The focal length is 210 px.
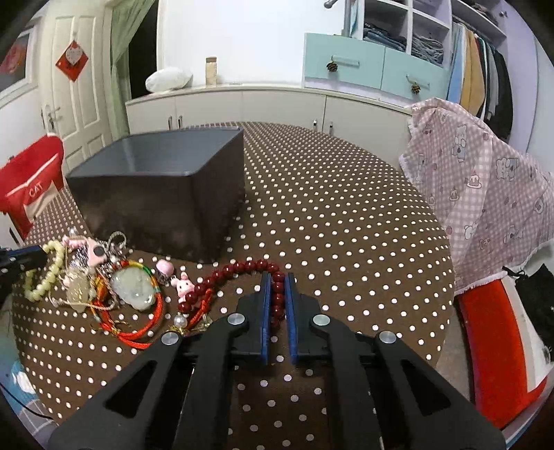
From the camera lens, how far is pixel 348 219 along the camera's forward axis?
0.608 ft

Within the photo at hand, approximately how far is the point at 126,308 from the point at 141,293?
19mm

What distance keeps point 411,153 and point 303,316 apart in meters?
1.005

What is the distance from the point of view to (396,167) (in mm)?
892

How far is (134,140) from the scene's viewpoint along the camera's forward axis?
16.3 centimetres

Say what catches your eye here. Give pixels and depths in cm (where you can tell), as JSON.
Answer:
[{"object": "dark grey open box", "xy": [163, 173], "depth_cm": 10.1}, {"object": "pink checked cloth", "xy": [485, 194]}, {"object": "dark red bead bracelet", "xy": [239, 270]}]

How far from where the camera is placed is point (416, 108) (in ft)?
2.253

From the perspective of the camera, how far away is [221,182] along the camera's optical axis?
137 millimetres

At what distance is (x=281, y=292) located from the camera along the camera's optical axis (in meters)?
0.118

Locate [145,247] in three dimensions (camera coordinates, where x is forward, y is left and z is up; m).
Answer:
(0.142, 0.101, -0.017)

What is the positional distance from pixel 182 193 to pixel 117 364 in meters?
0.110

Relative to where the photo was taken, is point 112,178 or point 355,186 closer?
point 112,178

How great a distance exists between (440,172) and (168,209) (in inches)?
34.63

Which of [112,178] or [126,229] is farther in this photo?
[126,229]

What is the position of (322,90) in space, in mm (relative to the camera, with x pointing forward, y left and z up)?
(763, -195, 572)

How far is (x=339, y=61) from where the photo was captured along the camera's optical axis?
723 millimetres

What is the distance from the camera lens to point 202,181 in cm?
10.9

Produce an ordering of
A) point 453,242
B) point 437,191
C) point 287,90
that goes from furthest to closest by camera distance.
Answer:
point 287,90, point 437,191, point 453,242
